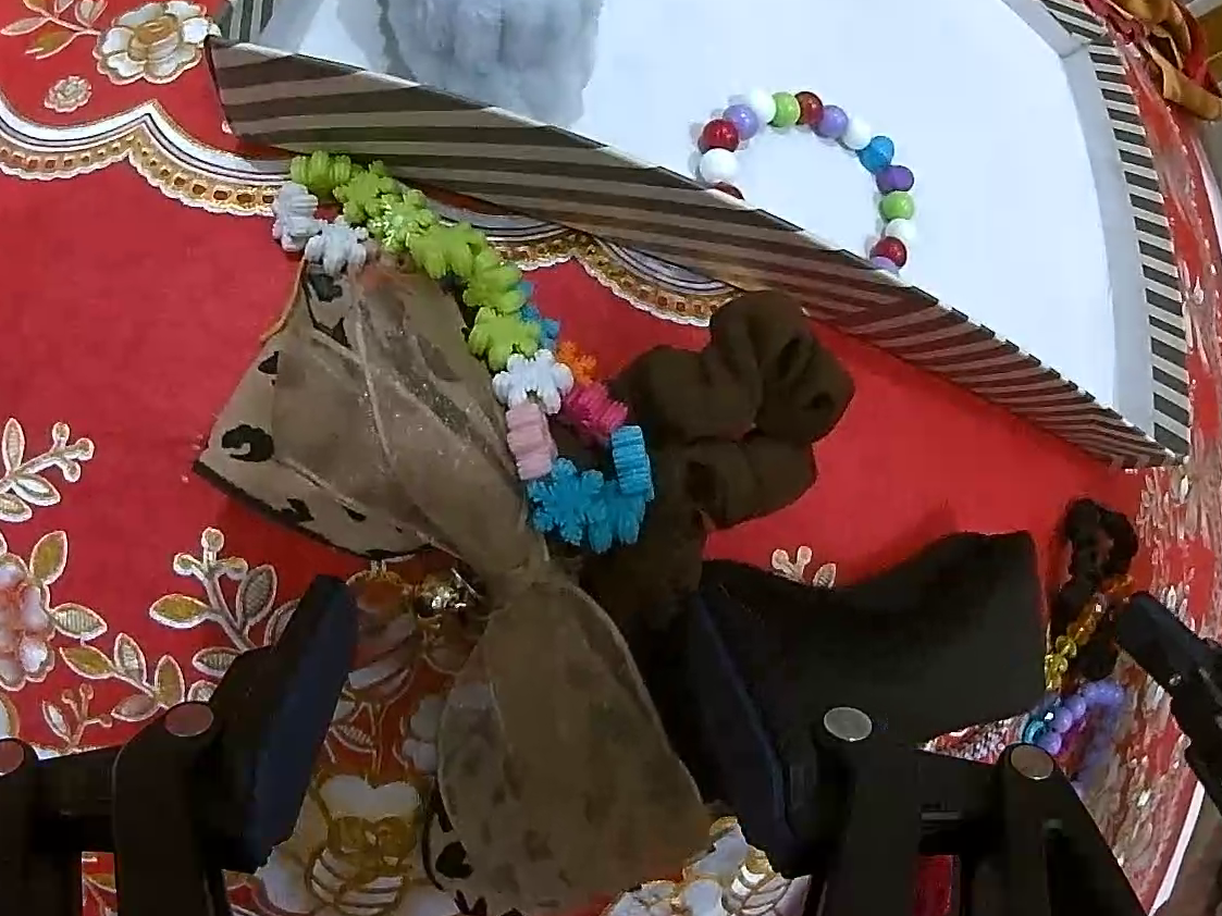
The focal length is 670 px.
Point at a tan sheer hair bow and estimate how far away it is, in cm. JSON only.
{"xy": [436, 484], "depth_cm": 10.5}
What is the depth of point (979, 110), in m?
0.188
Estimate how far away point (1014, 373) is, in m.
0.141
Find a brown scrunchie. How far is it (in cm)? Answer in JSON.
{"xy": [740, 407], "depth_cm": 11.2}
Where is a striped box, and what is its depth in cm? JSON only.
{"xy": [522, 157], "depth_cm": 11.4}
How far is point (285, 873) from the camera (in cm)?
11.6
